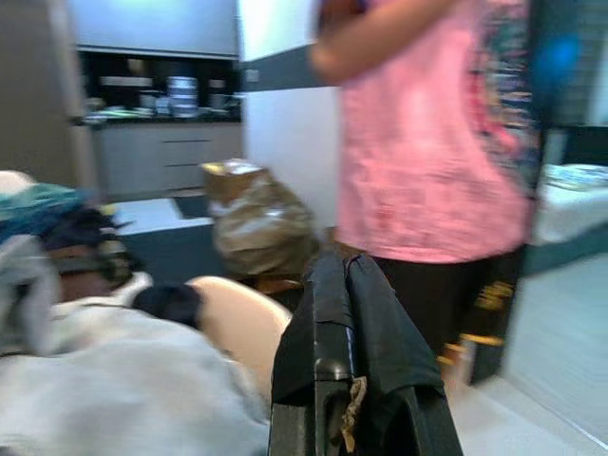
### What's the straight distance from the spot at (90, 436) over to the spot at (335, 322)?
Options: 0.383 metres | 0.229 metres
0.229 metres

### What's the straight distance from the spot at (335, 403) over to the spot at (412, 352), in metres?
0.015 metres.

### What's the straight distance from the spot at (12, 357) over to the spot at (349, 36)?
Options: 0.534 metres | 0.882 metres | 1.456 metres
0.534 metres

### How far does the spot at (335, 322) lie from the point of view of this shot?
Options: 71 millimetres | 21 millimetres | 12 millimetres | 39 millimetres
71 millimetres

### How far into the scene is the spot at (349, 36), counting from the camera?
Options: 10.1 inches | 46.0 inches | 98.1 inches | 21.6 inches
21.6 inches

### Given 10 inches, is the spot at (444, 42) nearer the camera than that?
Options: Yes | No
No

